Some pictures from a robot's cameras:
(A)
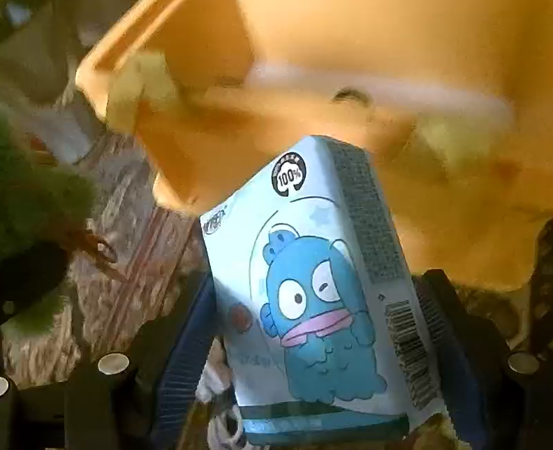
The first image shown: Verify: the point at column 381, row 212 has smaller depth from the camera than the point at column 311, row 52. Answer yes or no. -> yes
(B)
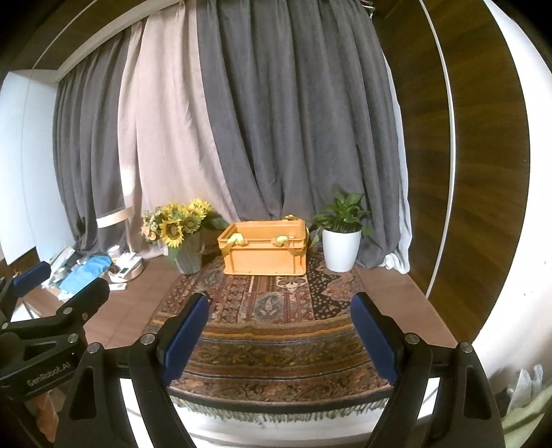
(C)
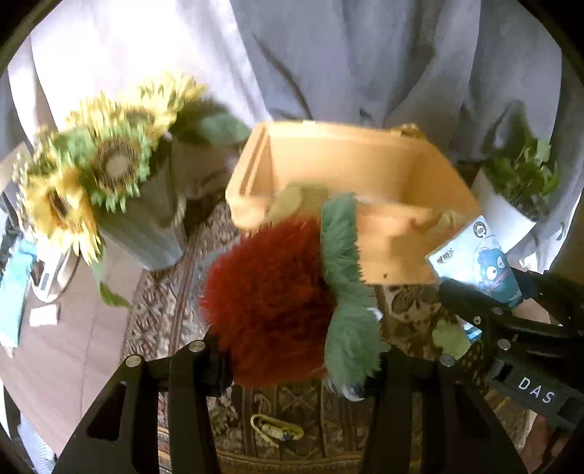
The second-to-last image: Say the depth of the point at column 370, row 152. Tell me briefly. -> Depth: 23.3 inches.
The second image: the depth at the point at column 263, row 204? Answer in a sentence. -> The point at column 263, row 204 sits about 32.4 inches away.
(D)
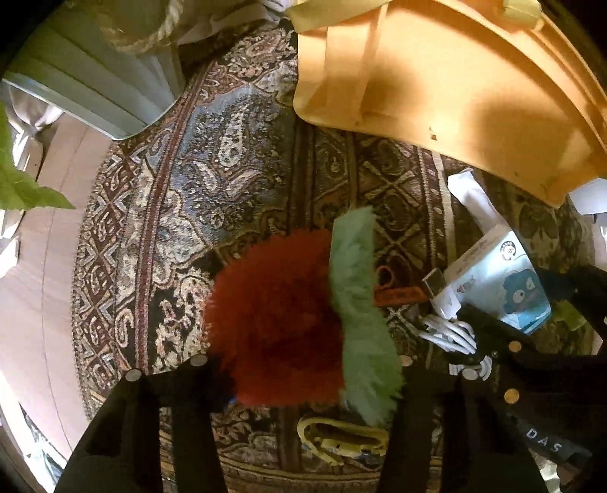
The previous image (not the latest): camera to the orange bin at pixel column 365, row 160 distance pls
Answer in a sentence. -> I'd estimate 13.1 inches.
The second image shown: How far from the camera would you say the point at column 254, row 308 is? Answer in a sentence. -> It's about 22.9 inches away.
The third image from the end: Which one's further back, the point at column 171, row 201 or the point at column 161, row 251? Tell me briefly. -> The point at column 161, row 251, by depth.
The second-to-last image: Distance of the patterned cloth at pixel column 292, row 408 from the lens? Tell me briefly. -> Looks like 8.2 inches.
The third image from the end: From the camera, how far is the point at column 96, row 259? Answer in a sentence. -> The point at column 96, row 259 sits about 31.7 inches away.
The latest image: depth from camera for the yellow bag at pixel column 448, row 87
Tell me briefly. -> About 3.5 inches from the camera.
